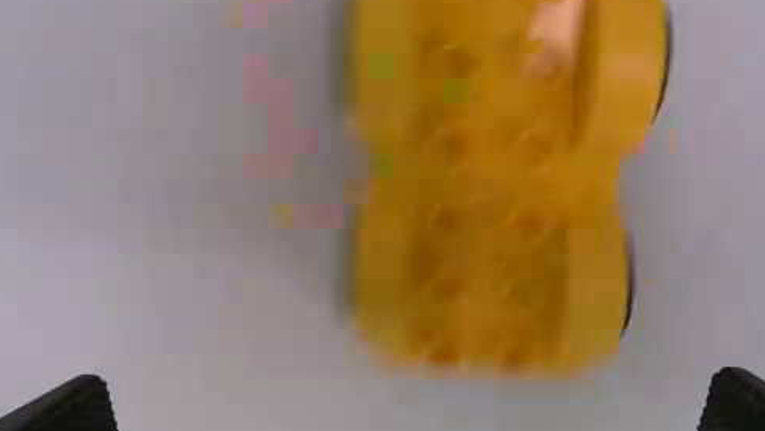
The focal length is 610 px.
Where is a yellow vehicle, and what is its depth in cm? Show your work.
Position in the image: (488, 163)
Edges: (366, 144), (626, 157)
Apparent size = sqrt((626 - 366)^2 + (157 - 144)^2) = 260 px
Actual size ≈ 5.0 cm
Distance from the camera = focal length * actual size / apparent size = 610 * 5.0 / 260 = 11.7 cm
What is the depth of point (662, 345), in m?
0.155
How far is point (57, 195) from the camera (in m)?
0.152
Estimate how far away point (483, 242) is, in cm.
12.2
